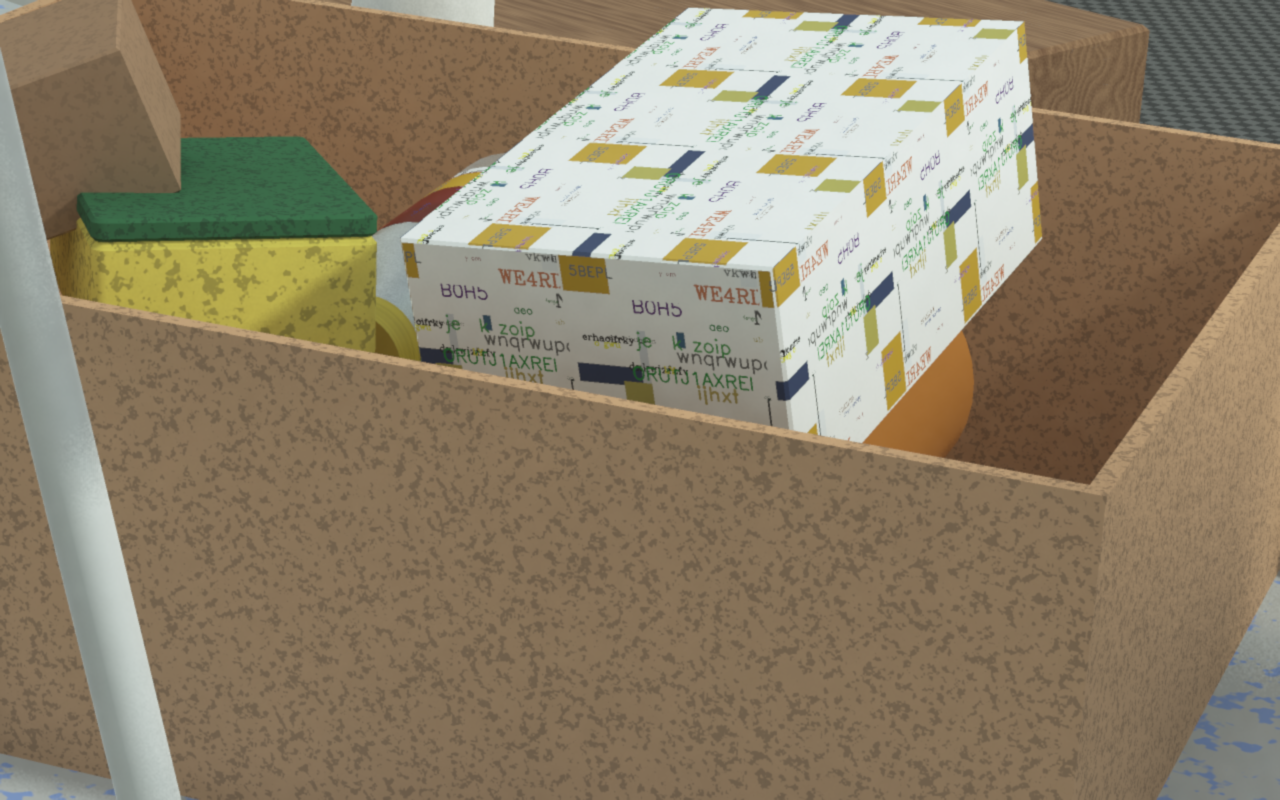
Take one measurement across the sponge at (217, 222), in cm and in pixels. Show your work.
True size ≈ 7.9 cm
Opposite edges: (77, 197), (376, 252)
Size in the image = √((376 − 77)² + (252 − 197)²) = 304 px
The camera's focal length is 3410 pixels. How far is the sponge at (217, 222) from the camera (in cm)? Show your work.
Depth = focal length × true size / size in the image = 3410 × 7.9 / 304 = 88.6 cm
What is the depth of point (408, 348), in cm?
93.9
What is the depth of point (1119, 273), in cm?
101.2
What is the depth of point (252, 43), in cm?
109.2
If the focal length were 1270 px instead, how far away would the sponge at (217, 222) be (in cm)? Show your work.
Depth = focal length × true size / size in the image = 1270 × 7.9 / 304 = 33.0 cm
